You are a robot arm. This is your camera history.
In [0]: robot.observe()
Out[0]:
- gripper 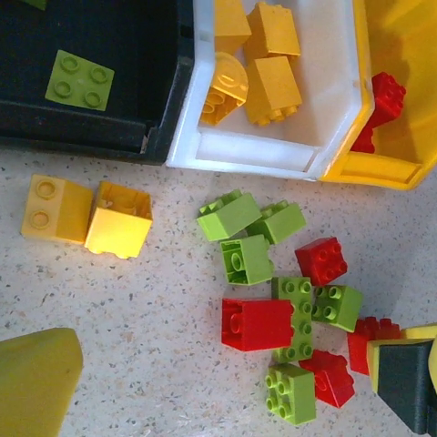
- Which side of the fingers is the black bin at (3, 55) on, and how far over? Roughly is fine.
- 15 cm to the left
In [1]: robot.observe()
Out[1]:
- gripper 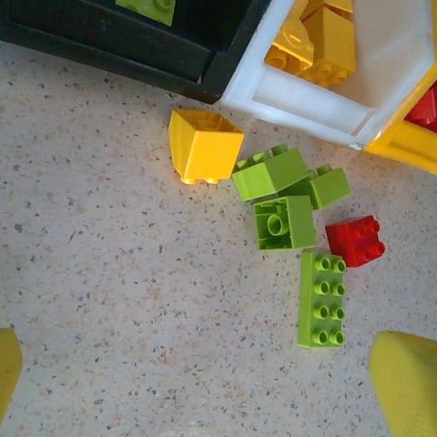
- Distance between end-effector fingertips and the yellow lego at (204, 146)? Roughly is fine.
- 12 cm
